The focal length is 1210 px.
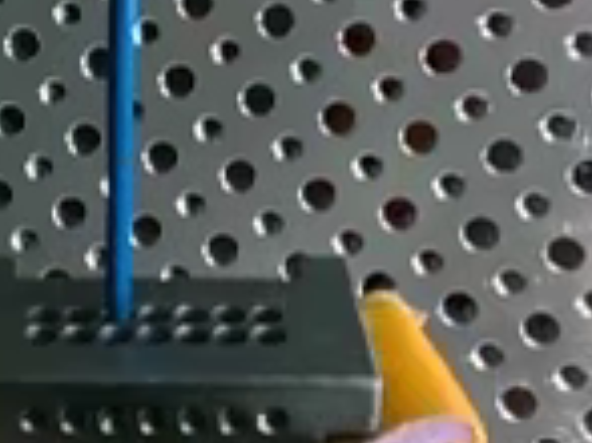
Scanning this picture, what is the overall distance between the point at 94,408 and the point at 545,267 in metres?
0.212

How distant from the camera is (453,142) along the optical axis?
0.299m

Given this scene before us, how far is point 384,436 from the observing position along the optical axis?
0.381 feet

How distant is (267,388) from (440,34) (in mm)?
194

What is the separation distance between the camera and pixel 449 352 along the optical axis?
1.029 feet

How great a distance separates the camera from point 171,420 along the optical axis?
0.111 metres

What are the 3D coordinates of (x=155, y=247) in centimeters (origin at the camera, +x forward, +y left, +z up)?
(30.9, 3.6, -0.7)

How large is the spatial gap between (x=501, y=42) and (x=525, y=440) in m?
0.101

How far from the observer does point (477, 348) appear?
1.028ft

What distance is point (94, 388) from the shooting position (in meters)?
0.109

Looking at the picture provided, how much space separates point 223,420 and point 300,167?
192mm

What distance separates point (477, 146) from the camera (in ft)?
0.981

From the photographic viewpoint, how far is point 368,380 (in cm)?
11.1

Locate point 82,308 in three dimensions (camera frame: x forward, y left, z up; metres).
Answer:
(0.118, 0.021, -0.009)

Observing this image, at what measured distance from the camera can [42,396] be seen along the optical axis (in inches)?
4.30

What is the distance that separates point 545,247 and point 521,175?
0.019 metres

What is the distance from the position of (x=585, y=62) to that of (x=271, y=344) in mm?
197

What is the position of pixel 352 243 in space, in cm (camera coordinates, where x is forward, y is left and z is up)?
(31.2, -1.4, -0.6)
